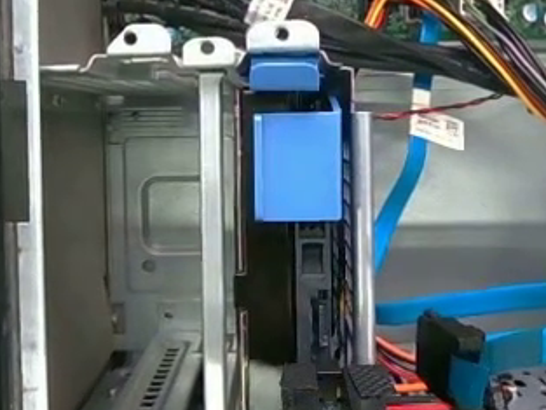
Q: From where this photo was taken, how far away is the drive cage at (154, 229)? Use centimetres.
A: 32.4 centimetres, roughly.
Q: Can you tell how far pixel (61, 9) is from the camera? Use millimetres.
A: Roughly 226 millimetres.
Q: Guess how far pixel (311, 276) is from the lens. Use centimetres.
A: About 17.5 centimetres from the camera.
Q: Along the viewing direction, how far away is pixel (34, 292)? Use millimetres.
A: It's roughly 161 millimetres from the lens.
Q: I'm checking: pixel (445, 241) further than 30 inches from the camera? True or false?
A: False.
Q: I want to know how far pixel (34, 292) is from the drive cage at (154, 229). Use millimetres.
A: Around 163 millimetres.
